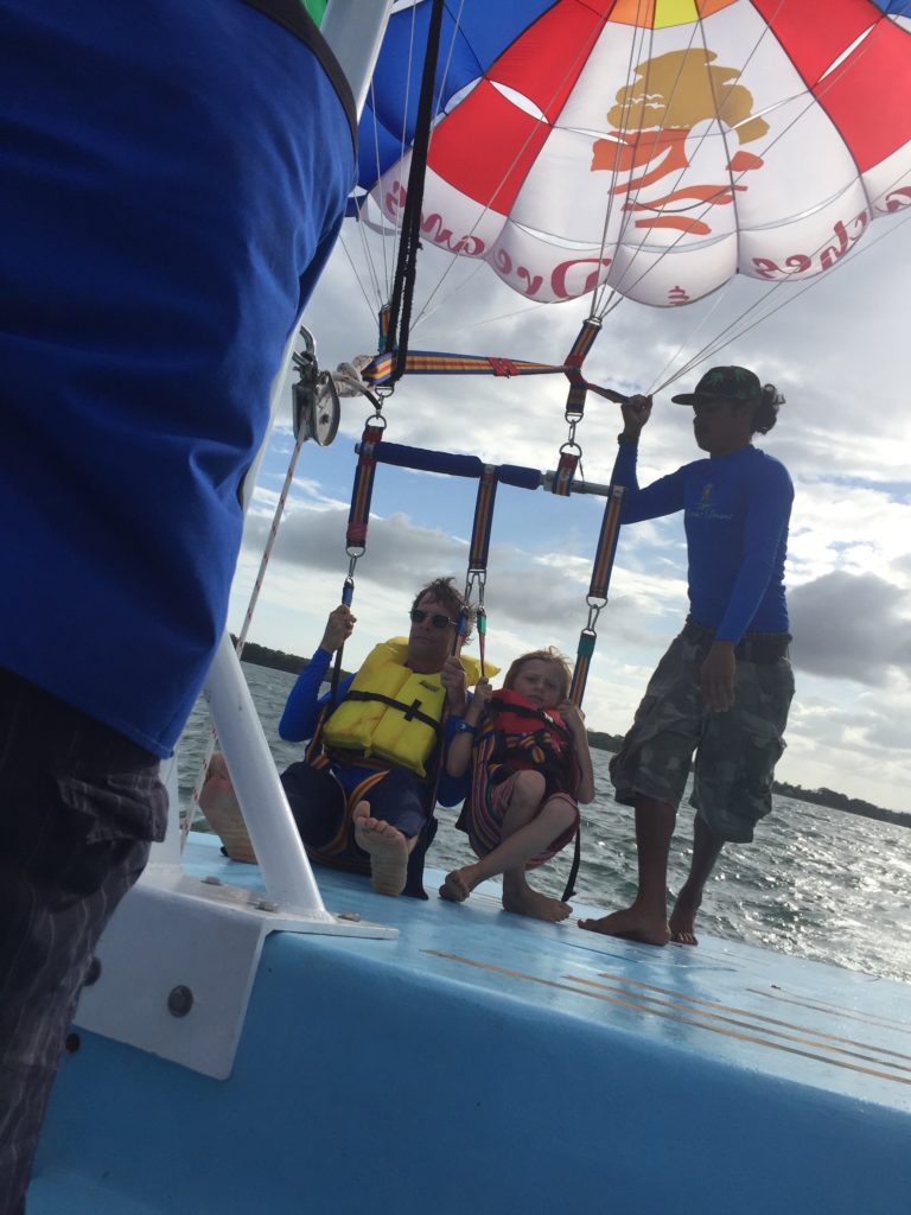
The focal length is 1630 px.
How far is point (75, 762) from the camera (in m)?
2.31
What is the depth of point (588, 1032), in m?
2.78
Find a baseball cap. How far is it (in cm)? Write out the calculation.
Pixel: (724, 387)
Edge pixels: (670, 398), (759, 383)
Apparent size = √((759 - 670)² + (398 - 383)²) = 90 px
Real size ≈ 26.5 cm
Distance = focal length · real size / apparent size = 1630 · 26.5 / 90 = 479.9 cm
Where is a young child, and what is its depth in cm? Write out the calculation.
Pixel: (520, 781)
Edge pixels: (508, 910), (535, 650)
Apparent size = √((535 - 508)² + (910 - 650)²) = 261 px
Real size ≈ 75.9 cm
Distance = focal length · real size / apparent size = 1630 · 75.9 / 261 = 474.0 cm
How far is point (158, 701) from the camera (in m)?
2.35
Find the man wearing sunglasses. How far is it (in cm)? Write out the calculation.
Pixel: (370, 749)
Edge pixels: (314, 860), (453, 584)
Apparent size = √((453 - 314)² + (860 - 584)²) = 309 px
Real size ≈ 90.6 cm
Distance = focal length · real size / apparent size = 1630 · 90.6 / 309 = 477.9 cm
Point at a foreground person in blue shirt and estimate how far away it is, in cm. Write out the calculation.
Pixel: (711, 649)
Edge pixels: (676, 941), (740, 367)
Apparent size = √((740 - 676)² + (941 - 367)²) = 578 px
Real size ≈ 166.3 cm
Distance = focal length · real size / apparent size = 1630 · 166.3 / 578 = 469.0 cm
